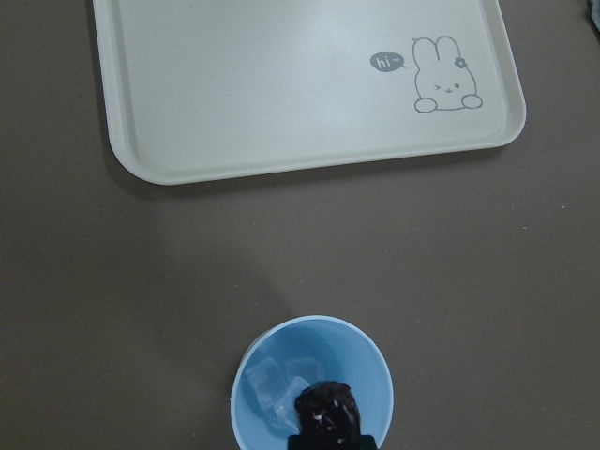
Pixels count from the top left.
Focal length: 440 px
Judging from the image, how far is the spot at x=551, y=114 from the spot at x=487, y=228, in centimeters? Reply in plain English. The spot at x=551, y=114 and the spot at x=487, y=228 sit about 12.0 cm from each other.
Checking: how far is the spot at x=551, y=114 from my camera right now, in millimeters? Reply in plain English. The distance from the camera to the spot at x=551, y=114 is 361 mm.
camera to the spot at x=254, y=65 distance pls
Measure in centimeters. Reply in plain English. The depth of the spot at x=254, y=65 is 31.0 cm.
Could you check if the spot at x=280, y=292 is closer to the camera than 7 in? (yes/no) No
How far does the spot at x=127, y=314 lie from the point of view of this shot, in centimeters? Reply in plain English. The distance from the camera to the spot at x=127, y=314 is 26.5 cm.
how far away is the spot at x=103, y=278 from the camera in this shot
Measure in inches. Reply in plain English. The range from the camera to the spot at x=103, y=278 is 10.5 in.
